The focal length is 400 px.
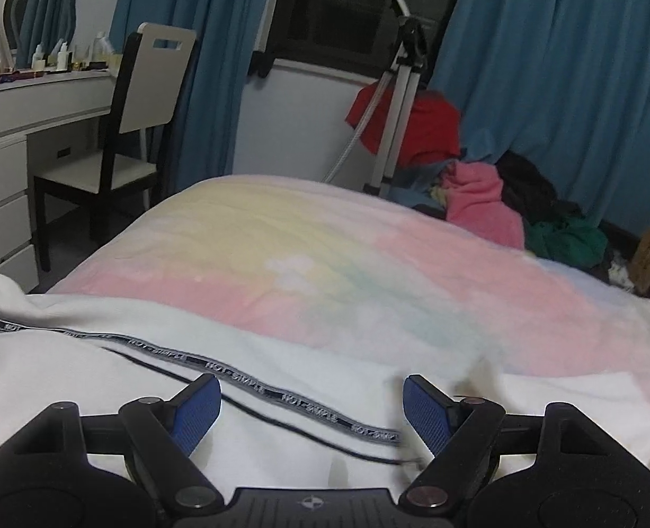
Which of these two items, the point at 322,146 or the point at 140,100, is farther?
the point at 322,146

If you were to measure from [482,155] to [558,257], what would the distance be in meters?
0.569

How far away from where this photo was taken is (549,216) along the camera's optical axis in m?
1.357

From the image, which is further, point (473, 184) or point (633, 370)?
point (473, 184)

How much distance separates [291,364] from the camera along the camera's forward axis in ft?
0.984

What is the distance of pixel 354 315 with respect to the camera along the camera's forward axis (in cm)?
43.8

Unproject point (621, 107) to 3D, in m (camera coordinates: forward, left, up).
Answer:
(1.394, -1.402, 0.765)

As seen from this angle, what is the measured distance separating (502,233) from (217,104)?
1337 millimetres

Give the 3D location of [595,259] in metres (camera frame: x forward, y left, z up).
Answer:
(1.195, -0.973, 0.032)

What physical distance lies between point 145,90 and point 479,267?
44.47 inches

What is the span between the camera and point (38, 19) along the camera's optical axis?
105.6 cm

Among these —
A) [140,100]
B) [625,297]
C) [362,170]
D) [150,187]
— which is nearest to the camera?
[625,297]

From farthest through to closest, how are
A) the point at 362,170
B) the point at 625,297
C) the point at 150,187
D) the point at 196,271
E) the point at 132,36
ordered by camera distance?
the point at 362,170 → the point at 150,187 → the point at 132,36 → the point at 625,297 → the point at 196,271

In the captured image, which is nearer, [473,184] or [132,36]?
[132,36]

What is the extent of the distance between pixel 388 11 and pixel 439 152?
80.4 centimetres

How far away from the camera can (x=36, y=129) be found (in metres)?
0.929

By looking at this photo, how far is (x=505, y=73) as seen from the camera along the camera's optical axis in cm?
147.1

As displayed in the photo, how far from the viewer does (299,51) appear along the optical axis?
1.708 metres

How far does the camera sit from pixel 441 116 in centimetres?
132.8

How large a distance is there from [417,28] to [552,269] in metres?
0.864

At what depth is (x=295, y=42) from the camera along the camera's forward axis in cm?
169.9

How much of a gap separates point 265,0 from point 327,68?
43.6 cm

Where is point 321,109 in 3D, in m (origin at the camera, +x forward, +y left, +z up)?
(1.744, 0.014, 0.713)
